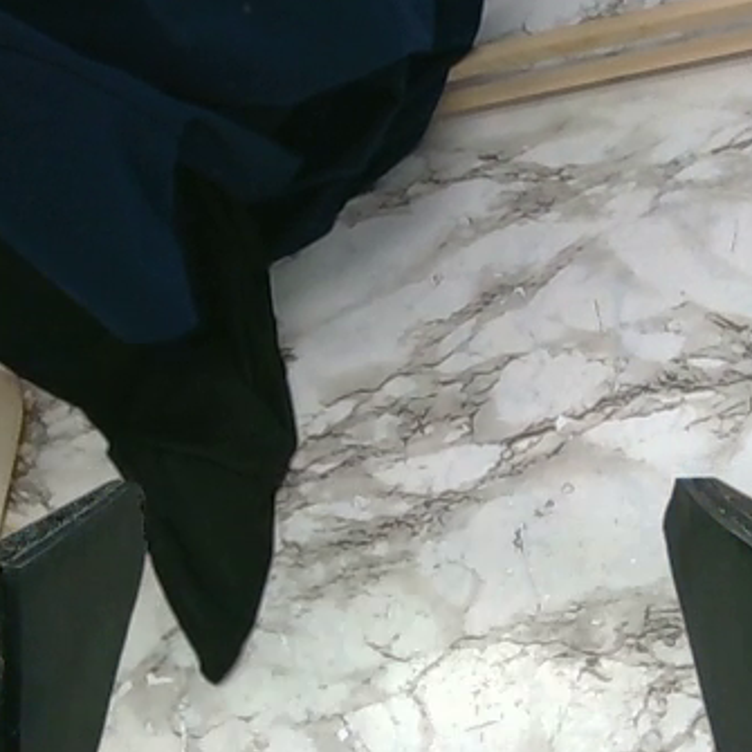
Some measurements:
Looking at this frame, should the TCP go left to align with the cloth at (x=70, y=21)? Yes.
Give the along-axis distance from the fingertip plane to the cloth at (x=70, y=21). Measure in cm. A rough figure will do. Roughly 26 centimetres.
